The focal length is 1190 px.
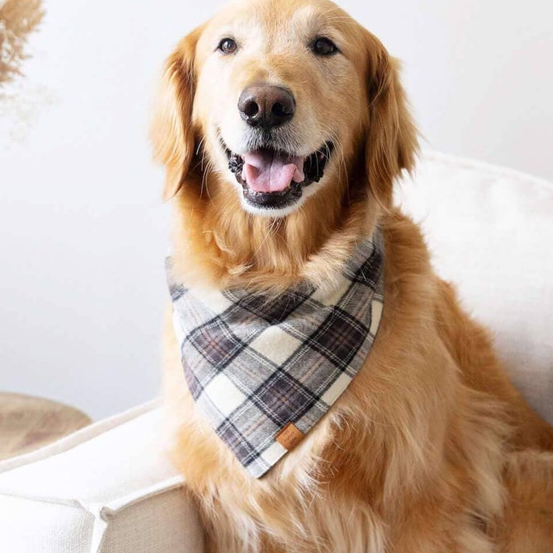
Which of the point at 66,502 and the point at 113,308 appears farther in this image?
the point at 113,308

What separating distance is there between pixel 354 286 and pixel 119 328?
0.96m

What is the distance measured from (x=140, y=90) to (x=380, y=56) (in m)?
0.81

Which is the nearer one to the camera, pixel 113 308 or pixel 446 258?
pixel 446 258

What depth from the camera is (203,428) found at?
1424mm

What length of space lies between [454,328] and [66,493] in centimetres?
59

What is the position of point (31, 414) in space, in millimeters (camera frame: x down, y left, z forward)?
(227, 403, 1941)

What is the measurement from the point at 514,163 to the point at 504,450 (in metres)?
0.76

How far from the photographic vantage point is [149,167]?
224 cm

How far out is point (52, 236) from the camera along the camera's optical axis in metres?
2.28

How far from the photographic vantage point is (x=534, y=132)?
2178 millimetres

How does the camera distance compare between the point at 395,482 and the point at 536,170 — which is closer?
the point at 395,482

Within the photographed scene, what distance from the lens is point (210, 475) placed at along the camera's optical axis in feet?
4.60

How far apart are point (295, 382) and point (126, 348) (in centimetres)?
97

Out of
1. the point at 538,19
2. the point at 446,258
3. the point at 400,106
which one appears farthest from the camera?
the point at 538,19

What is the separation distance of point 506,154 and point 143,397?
0.83 m

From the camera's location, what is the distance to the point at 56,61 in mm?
2234

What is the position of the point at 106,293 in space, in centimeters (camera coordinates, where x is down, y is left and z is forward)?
(3, 33, 228)

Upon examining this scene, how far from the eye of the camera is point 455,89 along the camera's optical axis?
2.18 metres

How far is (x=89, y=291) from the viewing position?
2286 mm

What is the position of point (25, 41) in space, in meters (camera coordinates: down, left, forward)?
(-0.36, 0.39, 1.81)

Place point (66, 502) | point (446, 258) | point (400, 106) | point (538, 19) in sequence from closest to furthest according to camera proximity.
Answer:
point (66, 502) → point (400, 106) → point (446, 258) → point (538, 19)

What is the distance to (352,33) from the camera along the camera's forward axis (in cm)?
148
